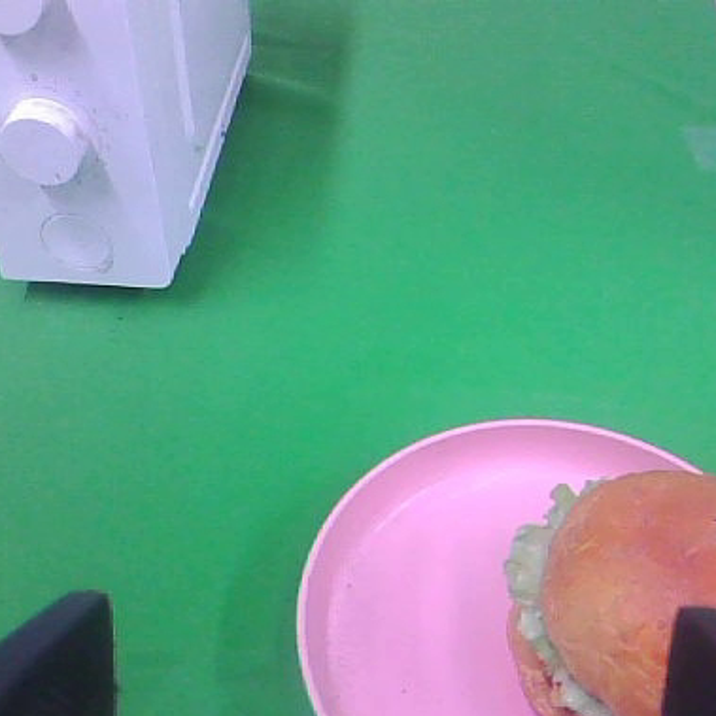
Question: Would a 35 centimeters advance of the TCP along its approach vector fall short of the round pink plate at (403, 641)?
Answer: No

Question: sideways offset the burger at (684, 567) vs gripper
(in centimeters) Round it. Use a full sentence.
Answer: Measured left/right from the fingertips, the burger at (684, 567) sits 9 centimeters to the right.

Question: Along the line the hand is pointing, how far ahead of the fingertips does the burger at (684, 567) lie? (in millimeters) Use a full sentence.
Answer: Only counting the approach direction, the burger at (684, 567) is forward of the fingertip plane by 153 millimeters.

